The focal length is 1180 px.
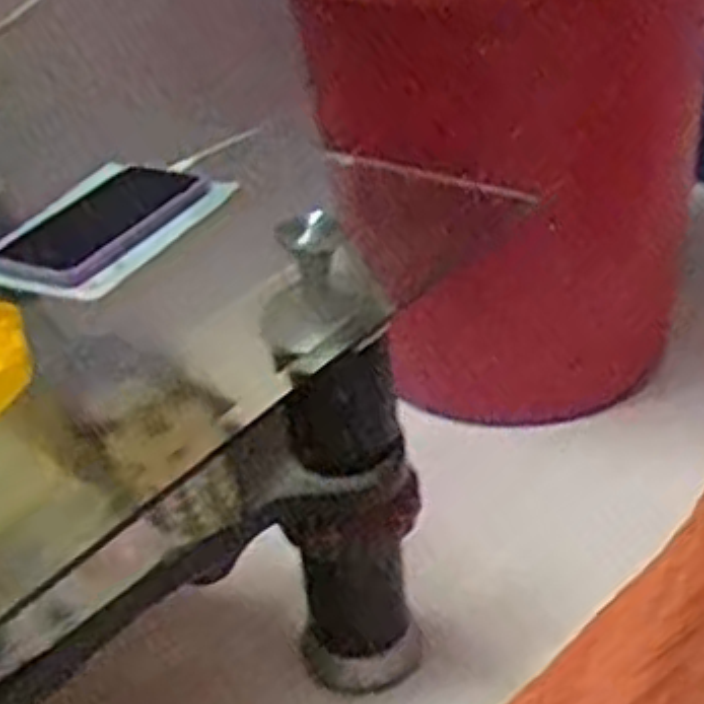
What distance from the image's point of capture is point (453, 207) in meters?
0.948

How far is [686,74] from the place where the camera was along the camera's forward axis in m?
1.333

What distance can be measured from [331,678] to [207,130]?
0.794 m

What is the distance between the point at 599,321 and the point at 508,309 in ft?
0.532

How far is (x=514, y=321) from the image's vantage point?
4.222 ft

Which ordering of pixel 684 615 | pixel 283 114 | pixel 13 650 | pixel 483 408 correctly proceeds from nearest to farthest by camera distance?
pixel 684 615 < pixel 13 650 < pixel 283 114 < pixel 483 408

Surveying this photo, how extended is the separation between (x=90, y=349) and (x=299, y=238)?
0.259m

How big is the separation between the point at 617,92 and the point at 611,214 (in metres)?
0.137

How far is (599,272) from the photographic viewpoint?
4.400 feet

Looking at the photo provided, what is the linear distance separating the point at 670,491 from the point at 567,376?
1.109 ft

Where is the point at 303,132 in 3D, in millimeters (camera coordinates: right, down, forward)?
(-46, -209, 1131)

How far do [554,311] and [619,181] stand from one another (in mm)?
159

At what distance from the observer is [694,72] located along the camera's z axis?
4.420 ft

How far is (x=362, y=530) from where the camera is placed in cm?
95.0

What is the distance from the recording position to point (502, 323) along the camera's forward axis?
1278 mm

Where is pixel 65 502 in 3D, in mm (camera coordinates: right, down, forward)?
(-193, 101, 797)

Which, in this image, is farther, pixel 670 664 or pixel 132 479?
pixel 132 479

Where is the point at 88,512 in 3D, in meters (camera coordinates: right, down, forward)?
(-0.179, 0.109, 0.804)

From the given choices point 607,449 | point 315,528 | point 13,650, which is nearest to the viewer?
point 13,650

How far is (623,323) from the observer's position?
1.408m

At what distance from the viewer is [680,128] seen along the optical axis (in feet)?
4.421

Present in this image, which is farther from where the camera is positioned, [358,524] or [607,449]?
[607,449]

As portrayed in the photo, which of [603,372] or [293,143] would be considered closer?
[293,143]
